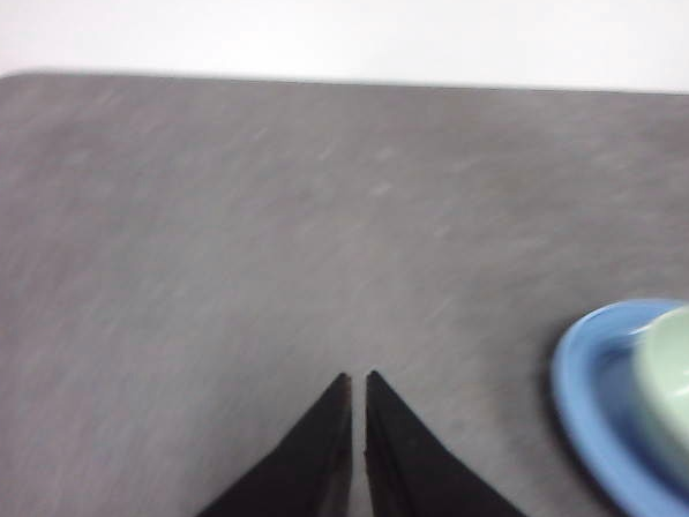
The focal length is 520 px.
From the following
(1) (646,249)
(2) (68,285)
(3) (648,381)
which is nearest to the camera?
(3) (648,381)

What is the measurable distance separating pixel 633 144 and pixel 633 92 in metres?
0.19

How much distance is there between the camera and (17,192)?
1.502ft

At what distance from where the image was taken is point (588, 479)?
29.0 cm

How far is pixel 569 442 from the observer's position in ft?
1.01

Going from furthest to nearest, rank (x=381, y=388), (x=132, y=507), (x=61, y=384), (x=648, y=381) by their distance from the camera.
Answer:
1. (x=61, y=384)
2. (x=648, y=381)
3. (x=132, y=507)
4. (x=381, y=388)

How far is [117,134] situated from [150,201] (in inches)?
5.34

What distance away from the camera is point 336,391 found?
10.9cm

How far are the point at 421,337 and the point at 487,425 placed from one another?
0.245 feet

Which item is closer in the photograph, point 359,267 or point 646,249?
point 359,267

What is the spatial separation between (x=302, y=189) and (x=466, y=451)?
0.939ft

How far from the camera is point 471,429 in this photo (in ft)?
1.01

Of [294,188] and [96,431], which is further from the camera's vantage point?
[294,188]

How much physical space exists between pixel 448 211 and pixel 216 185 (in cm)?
21.6

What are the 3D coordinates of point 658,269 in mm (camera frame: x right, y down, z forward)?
(268, 9, 442)

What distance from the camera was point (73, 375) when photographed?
319 mm

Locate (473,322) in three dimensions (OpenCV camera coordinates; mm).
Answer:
(94, 47, 378)

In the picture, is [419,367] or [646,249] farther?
[646,249]

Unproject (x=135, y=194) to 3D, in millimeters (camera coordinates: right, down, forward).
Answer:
(-183, -56, 468)

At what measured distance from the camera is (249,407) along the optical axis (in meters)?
0.31

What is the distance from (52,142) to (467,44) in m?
0.51

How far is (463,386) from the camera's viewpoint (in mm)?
333

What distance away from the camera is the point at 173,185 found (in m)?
0.48
